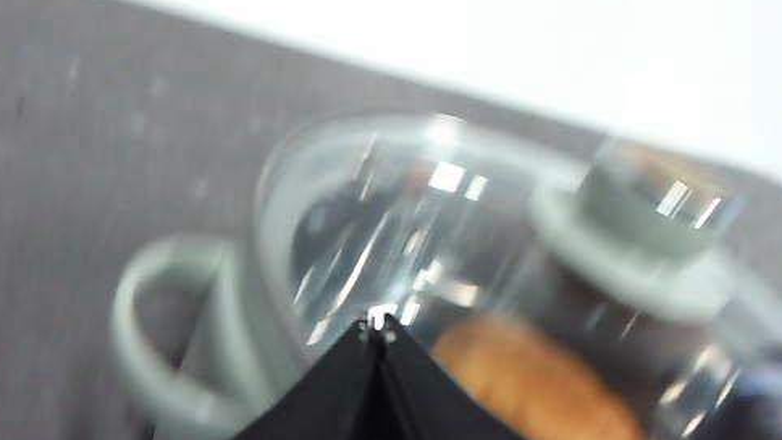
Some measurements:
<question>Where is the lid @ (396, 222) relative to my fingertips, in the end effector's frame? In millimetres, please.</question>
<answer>right: 9 mm, then down: 58 mm, then forward: 188 mm</answer>
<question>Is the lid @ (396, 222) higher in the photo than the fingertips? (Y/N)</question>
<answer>Y</answer>
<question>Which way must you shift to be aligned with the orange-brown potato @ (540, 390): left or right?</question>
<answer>right</answer>
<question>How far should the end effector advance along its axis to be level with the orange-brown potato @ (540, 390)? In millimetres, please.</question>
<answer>133 mm</answer>
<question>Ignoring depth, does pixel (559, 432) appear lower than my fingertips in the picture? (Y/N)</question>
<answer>Y</answer>
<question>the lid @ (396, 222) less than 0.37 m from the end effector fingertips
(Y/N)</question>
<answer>Y</answer>
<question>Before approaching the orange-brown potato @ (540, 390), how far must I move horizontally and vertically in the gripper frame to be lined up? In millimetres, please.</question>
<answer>right: 66 mm, then down: 108 mm</answer>
